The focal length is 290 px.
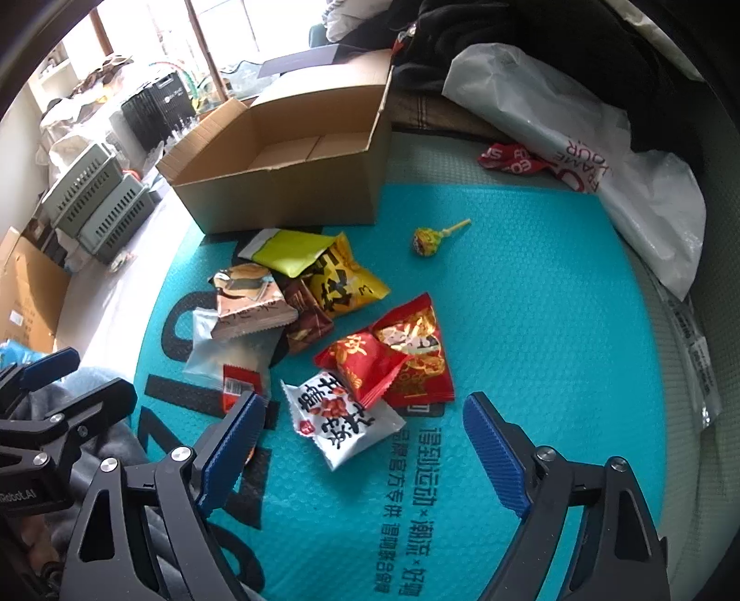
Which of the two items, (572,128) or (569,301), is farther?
(572,128)

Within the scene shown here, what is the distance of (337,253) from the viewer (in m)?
0.23

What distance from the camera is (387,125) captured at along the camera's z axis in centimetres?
32.4

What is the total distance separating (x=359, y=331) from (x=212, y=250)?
220 millimetres

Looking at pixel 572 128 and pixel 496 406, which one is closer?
pixel 496 406

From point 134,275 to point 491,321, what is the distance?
1.33 meters

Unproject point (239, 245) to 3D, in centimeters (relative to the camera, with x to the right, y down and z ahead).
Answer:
(-14.5, -8.1, 30.1)

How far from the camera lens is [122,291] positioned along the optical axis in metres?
0.91

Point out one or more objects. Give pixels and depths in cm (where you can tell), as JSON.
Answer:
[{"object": "white packet", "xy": [342, 421], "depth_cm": 18.3}, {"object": "teal mat", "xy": [532, 324], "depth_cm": 21.3}, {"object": "white plastic bag", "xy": [601, 153]}, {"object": "yellow bag", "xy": [342, 282], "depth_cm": 21.9}, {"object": "lollipop", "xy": [430, 238], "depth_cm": 24.1}]

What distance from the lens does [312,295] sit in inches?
8.52

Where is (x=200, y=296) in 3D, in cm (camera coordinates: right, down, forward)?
(-18.0, -2.2, 27.5)

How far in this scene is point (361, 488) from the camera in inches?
6.74

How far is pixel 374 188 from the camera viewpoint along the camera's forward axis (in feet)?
0.86

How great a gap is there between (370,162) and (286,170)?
76 mm

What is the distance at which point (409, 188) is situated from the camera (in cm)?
30.8

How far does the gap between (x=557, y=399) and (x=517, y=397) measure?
36 millimetres

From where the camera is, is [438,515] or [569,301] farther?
[569,301]

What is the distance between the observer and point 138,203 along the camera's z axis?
1049 millimetres
